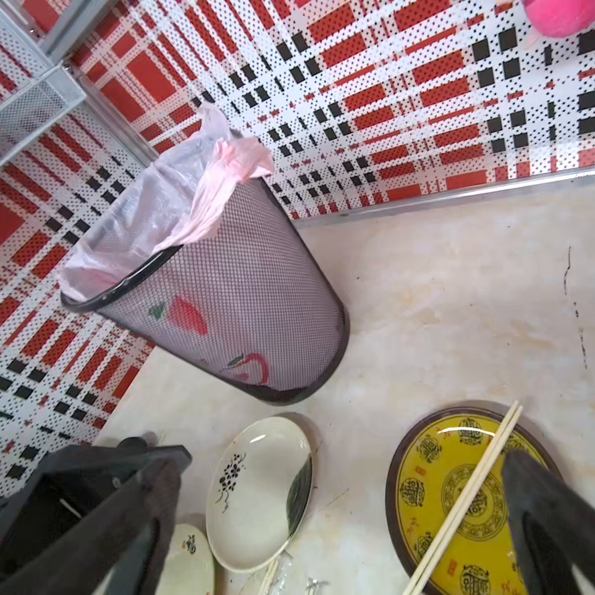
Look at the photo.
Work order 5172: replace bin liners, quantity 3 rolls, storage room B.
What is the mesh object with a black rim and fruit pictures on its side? It is a mesh wastebasket.
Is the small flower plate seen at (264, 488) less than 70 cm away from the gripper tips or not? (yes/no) yes
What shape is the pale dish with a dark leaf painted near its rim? Oval
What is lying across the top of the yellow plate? A pair of chopsticks
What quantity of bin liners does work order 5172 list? Work order 5172 lists 3 rolls of bin liners.
